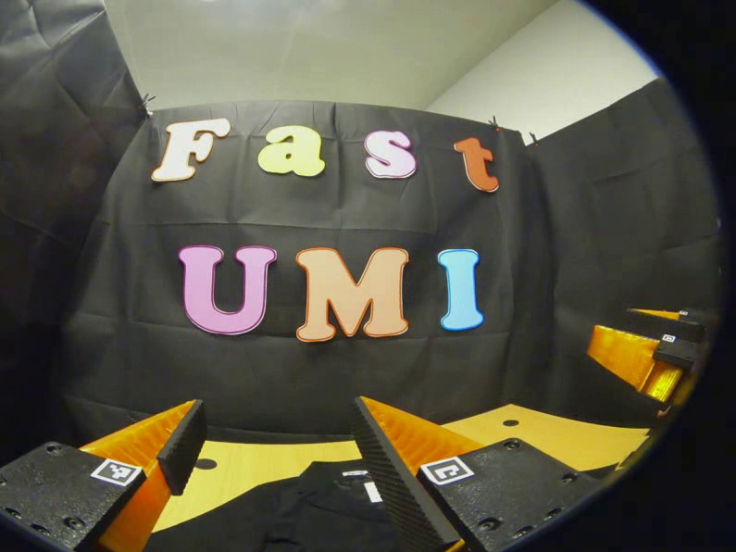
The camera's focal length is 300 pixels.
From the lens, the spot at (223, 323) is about 74.8 centimetres away.
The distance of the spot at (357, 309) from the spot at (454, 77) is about 226.2 centimetres.
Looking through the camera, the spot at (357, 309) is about 83.2 centimetres away.
